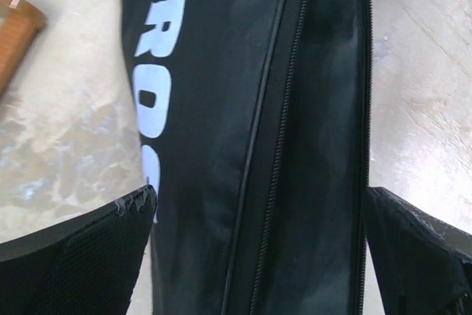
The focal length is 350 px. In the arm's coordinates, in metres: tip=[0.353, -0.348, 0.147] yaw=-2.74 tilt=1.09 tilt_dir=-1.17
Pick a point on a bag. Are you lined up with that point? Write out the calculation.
Bag: pixel (249, 67)
Spot straight below the gripper: (267, 197)
Gap right in the image ≈ -0.009 m
Gap up in the image ≈ 0.061 m
Image right, in the arm's axes = (cos(yaw), sin(yaw)) = (cos(-2.74), sin(-2.74)) = (-0.920, -0.391)
Image up, in the arm's axes = (-sin(yaw), cos(yaw)) = (0.391, -0.920)
Move = gap right * image right + gap up * image up = -0.009 * (-0.920, -0.391) + 0.061 * (0.391, -0.920) = (0.032, -0.053) m
New position = tip + move = (0.353, -0.348) + (0.032, -0.053) = (0.385, -0.401) m
Distance to move = sqrt(0.032^2 + (-0.053)^2) = 0.062 m
Lined up (within 0.02 m)? 0.062 >= 0.02, so no
